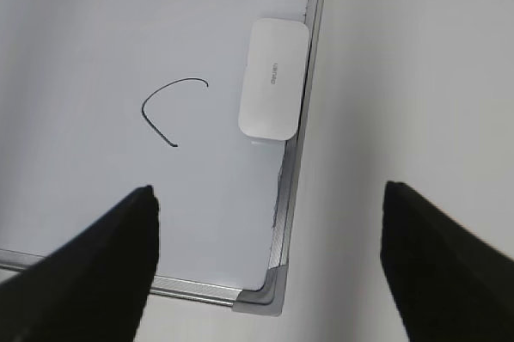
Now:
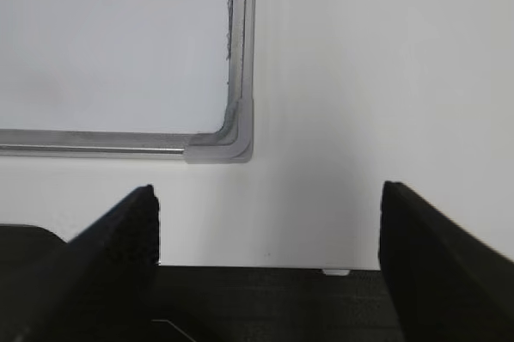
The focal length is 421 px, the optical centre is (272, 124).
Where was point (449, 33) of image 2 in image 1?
hidden
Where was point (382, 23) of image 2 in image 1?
hidden
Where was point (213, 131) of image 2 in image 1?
[255, 289]
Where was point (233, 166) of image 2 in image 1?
[267, 316]
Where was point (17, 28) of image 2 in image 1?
[120, 182]
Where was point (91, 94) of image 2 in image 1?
[171, 245]
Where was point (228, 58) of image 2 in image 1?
[273, 226]
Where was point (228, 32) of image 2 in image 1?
[274, 204]
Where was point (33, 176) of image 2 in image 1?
hidden
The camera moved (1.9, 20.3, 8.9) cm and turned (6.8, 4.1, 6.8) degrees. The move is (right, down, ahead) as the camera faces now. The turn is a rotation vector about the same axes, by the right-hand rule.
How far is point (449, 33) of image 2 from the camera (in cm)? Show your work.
Match in image 1: hidden, so can't triangulate
Depth ≈ 33.6 cm
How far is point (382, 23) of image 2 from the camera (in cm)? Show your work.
Match in image 1: hidden, so can't triangulate
Depth ≈ 33.7 cm
